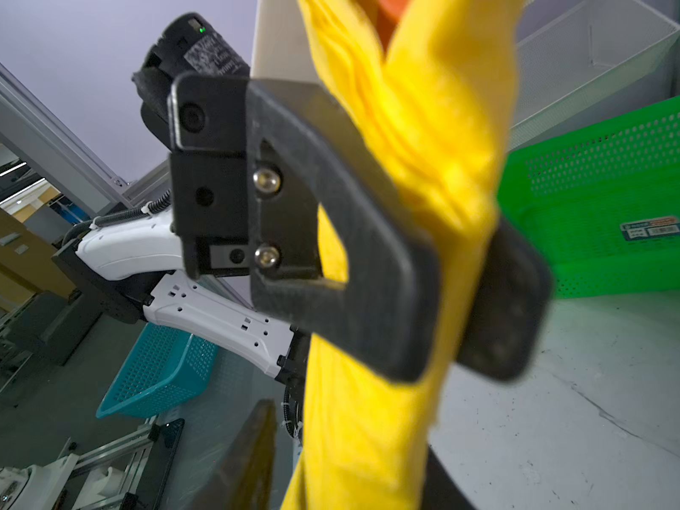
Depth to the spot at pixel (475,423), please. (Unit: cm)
It's about 36.8 cm away.
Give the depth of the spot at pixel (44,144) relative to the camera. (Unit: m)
It's about 0.486 m away.
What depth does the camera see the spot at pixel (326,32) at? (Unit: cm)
It's roughly 6.1 cm from the lens.
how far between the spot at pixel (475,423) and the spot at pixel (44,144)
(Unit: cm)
81.5 cm or so.
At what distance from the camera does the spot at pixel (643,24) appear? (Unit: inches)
I'd say 15.4 in.
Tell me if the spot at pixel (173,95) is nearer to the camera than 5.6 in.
Yes
